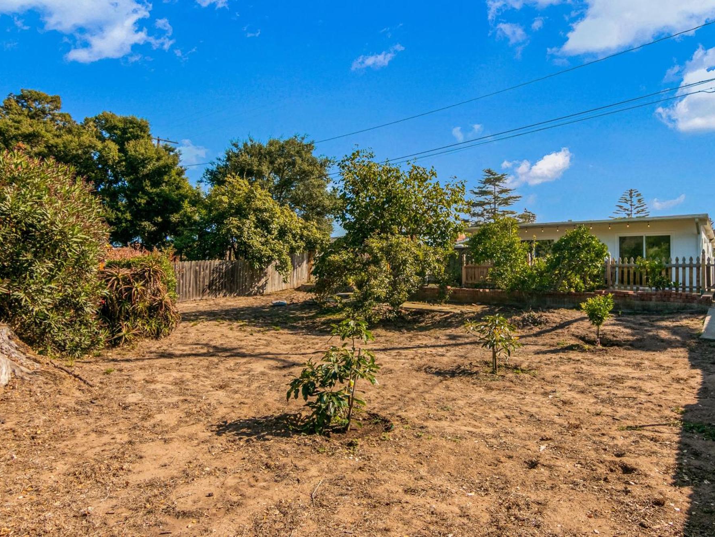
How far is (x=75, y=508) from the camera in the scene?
292cm

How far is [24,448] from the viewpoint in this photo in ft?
12.6

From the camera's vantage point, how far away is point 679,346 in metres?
7.88

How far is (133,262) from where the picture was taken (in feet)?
28.6

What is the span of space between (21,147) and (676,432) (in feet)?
30.9

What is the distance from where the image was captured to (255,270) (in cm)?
1935

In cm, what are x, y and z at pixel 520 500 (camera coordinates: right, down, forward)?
(113, 161, 295)

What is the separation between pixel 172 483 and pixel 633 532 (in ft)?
10.3

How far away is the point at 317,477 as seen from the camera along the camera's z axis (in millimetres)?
3329

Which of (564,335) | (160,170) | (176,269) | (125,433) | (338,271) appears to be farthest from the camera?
(160,170)

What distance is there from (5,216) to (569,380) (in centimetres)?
803

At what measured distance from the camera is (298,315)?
12976mm

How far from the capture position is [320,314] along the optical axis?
1273 cm

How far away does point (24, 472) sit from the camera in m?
3.43

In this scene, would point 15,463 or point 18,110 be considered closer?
point 15,463

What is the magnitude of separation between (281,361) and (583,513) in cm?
540

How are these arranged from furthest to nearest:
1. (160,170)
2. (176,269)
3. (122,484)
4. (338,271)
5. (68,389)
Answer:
1. (160,170)
2. (176,269)
3. (338,271)
4. (68,389)
5. (122,484)

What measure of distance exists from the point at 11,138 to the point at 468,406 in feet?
88.4

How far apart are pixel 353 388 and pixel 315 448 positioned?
2.70ft

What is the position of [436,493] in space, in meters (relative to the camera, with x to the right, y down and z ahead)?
(0.57, 1.61, 3.07)

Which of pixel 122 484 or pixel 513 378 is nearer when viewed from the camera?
pixel 122 484

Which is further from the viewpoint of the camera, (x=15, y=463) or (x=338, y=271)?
(x=338, y=271)

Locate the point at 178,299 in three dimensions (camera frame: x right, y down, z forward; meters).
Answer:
(-6.53, 1.12, 15.89)
